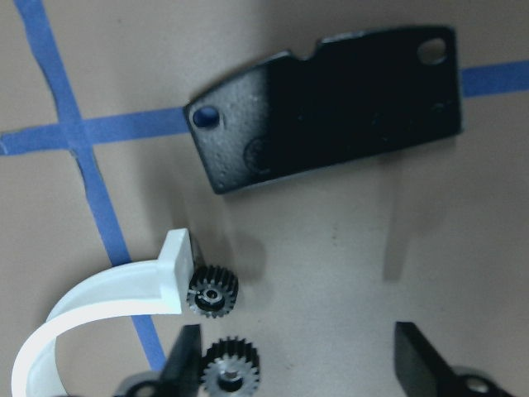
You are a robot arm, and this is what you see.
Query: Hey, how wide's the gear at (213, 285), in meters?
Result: Approximately 0.020 m
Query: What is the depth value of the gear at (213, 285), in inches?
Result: Approximately 6.3 in
